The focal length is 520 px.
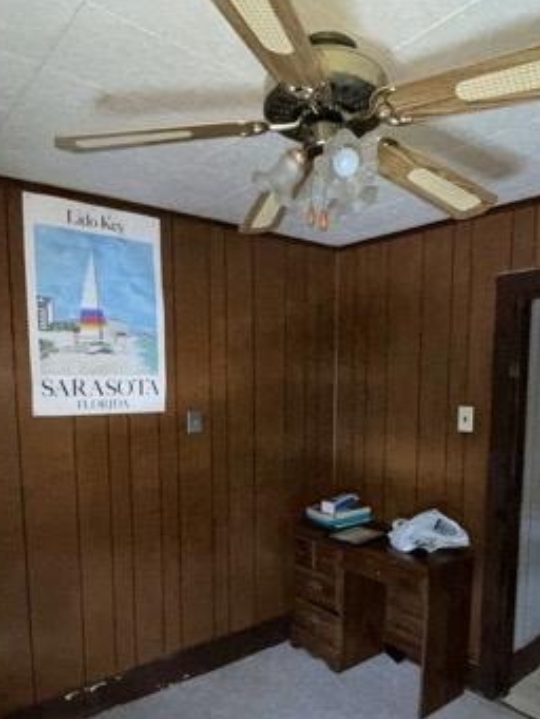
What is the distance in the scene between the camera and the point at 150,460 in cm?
243

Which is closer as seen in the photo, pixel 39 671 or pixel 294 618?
pixel 39 671

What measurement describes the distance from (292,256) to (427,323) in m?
0.83

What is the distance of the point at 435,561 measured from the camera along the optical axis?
2.21m

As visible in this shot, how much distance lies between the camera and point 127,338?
7.89 feet

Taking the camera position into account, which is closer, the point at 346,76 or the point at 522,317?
the point at 346,76

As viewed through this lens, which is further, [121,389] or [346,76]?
[121,389]

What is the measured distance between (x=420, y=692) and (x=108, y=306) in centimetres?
220

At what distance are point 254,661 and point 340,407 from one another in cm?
153

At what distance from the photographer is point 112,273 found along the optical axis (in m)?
2.38

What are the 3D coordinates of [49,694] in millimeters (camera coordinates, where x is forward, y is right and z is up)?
(2047, -958, -1466)

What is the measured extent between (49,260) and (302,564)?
1.92 metres

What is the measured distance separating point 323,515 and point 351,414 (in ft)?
2.11

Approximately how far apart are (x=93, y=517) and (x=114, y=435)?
0.38 meters

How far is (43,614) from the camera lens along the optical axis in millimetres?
2076

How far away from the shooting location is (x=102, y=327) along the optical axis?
2335 mm

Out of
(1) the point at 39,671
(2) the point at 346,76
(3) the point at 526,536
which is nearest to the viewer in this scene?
(2) the point at 346,76

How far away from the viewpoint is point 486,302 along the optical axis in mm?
2509

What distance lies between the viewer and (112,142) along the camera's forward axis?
1234 mm

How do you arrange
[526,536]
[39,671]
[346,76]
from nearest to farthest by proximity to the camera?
[346,76] → [39,671] → [526,536]

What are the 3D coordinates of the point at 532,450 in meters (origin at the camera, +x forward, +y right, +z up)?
(2.51, 1.30, -0.47)

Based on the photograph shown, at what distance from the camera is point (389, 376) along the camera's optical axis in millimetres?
2891

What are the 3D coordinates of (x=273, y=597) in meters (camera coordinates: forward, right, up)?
(2.80, 0.02, -1.39)
